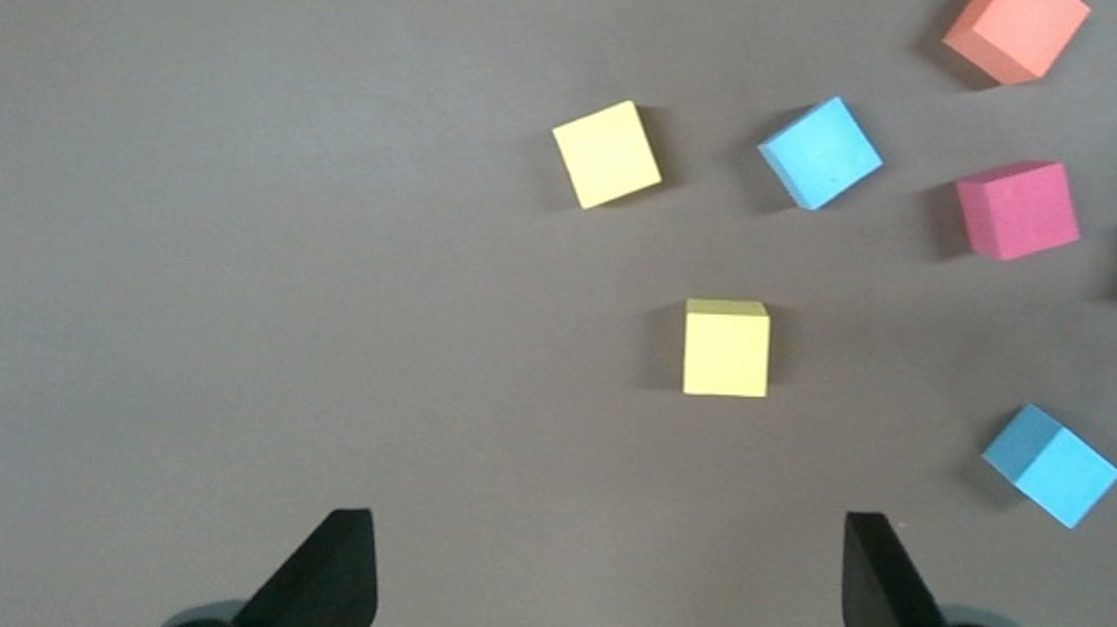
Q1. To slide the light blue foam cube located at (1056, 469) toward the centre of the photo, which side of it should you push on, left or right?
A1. Right.

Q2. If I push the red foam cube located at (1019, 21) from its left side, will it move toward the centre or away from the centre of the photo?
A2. Away from the centre.

